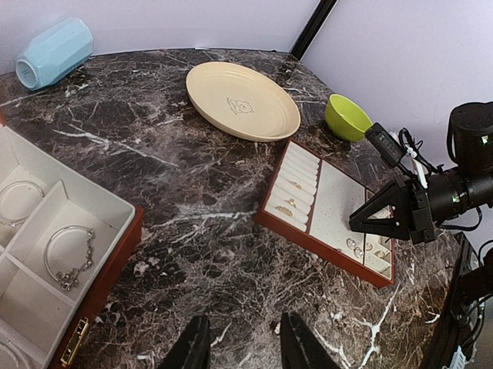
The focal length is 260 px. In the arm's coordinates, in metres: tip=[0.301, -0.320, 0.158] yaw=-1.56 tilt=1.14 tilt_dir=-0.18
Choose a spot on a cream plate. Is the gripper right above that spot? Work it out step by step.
Cream plate: at (239, 100)
Where the gripper would land: (181, 346)
Offset right in the image ≈ 0.048 m
Offset up in the image ≈ 0.371 m
Image right, in the arm's axes = (cos(yaw), sin(yaw)) = (cos(-1.56), sin(-1.56)) = (0.011, -1.000)
Image up, in the arm's axes = (-sin(yaw), cos(yaw)) = (1.000, 0.011)
Move = offset right · image right + offset up · image up = 0.048 · (0.011, -1.000) + 0.371 · (1.000, 0.011) = (0.372, -0.044) m
New position = tip + move = (0.301, -0.320) + (0.372, -0.044) = (0.673, -0.364) m
Length of the move = √(0.372² + (-0.044)²) = 0.375 m
Lined up (within 0.02 m)? 0.375 ≥ 0.02, so no
